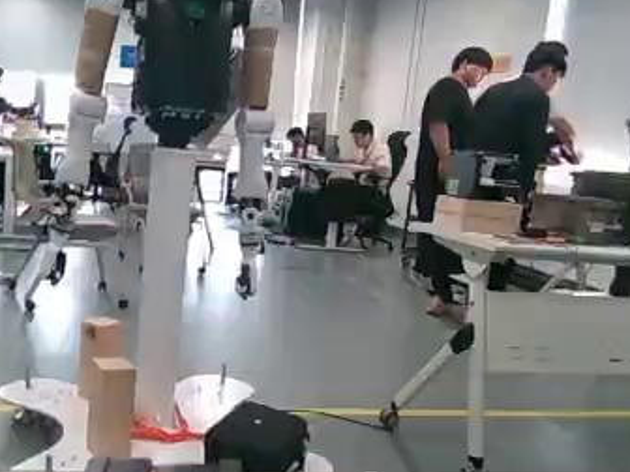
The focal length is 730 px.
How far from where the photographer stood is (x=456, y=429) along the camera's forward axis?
105.93 inches

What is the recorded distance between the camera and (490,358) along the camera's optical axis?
7.529 feet

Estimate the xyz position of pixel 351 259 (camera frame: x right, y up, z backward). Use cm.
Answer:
(29.6, -20.8, -638.2)

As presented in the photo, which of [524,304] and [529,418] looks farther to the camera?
[529,418]

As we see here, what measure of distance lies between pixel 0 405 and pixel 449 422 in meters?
1.608

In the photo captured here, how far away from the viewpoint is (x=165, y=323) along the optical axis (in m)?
1.973

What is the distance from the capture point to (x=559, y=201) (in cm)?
238.6

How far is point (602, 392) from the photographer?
3421 mm

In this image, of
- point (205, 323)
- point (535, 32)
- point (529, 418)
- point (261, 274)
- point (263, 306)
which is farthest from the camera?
point (535, 32)

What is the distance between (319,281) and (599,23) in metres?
2.971

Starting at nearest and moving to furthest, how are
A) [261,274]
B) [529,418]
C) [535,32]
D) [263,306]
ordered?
1. [529,418]
2. [263,306]
3. [261,274]
4. [535,32]

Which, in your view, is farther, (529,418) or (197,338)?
(197,338)

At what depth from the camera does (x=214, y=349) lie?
3.272 meters

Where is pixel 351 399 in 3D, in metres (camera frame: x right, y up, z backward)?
(0.136, -0.643, -2.856)

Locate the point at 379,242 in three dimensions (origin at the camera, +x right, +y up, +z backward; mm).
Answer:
(631, -75, -7559)

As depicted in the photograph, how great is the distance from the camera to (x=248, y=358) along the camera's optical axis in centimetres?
321.2

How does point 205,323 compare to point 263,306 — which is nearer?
point 205,323

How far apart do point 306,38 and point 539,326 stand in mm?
5443

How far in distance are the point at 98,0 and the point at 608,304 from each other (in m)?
1.799

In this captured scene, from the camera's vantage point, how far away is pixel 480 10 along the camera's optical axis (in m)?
7.057

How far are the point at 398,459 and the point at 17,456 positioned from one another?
1179mm

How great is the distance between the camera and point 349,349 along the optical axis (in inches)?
140.61

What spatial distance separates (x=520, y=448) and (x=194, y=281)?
2.624 m
